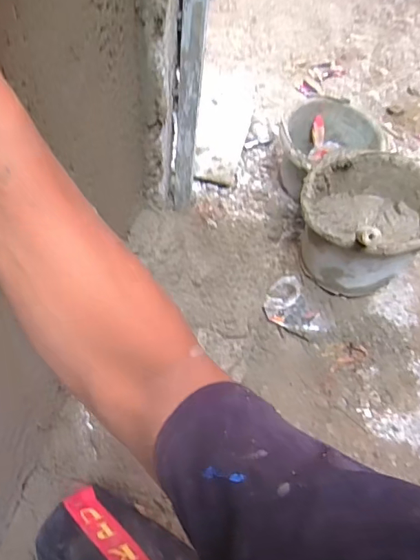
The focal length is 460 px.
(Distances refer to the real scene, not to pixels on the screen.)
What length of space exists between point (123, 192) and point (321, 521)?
712mm

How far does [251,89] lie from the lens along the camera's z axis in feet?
4.520

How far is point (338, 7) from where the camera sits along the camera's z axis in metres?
1.602

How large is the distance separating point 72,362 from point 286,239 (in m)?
0.873

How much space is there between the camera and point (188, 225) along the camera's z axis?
3.486ft

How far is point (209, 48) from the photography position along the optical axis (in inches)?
57.36

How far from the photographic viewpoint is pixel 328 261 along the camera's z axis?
95.0 cm

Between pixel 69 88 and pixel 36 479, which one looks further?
pixel 36 479

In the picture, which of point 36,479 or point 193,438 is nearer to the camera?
point 193,438

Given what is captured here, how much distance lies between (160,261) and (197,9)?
435 millimetres

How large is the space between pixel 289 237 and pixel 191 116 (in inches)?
15.11

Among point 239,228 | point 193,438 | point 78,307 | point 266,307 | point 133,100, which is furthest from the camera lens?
point 239,228

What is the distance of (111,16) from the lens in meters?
0.571

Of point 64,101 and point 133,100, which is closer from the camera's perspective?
point 64,101

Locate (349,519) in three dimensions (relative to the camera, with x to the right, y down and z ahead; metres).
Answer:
(0.056, 0.100, 0.190)

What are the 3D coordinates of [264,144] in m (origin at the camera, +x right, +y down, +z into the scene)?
(0.137, -0.357, 1.261)

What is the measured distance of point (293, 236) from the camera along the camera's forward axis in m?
1.105

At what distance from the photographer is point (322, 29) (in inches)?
60.74

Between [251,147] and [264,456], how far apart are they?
112.0 centimetres

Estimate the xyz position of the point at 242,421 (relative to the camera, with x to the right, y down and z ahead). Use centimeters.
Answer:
(1.6, 7.6, 24.3)

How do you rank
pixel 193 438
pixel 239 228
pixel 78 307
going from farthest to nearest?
pixel 239 228 > pixel 78 307 > pixel 193 438

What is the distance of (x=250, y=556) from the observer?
0.193 metres

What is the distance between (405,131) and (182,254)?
0.808 meters
